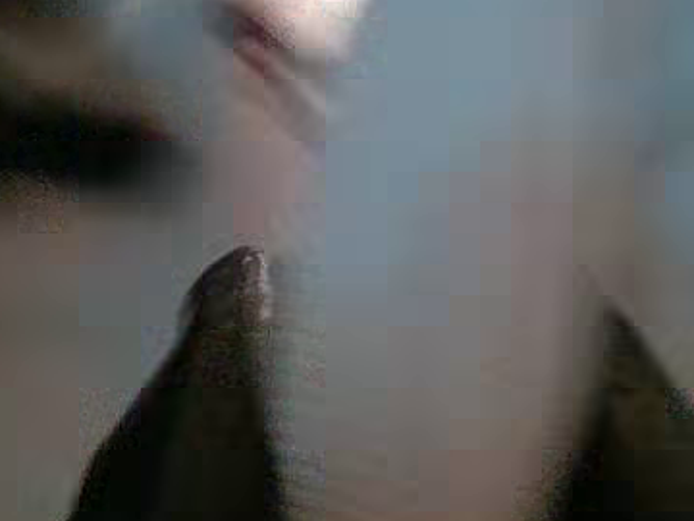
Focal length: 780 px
The real-world distance between pixel (496, 383) and pixel (459, 452) is approximately 0.6 cm.
The real-world distance between pixel (548, 466) and pixel (392, 255) is approximately 2.0 cm.
The real-world distance between pixel (309, 294) and pixel (340, 452) is approximately 1.3 cm.
Looking through the camera, pixel (681, 402) is about 6.3 cm away.
Pixel (309, 294) appears at a camera distance of 6.5 cm.
Pixel (496, 383) lies at roughly 6.2 cm from the camera.
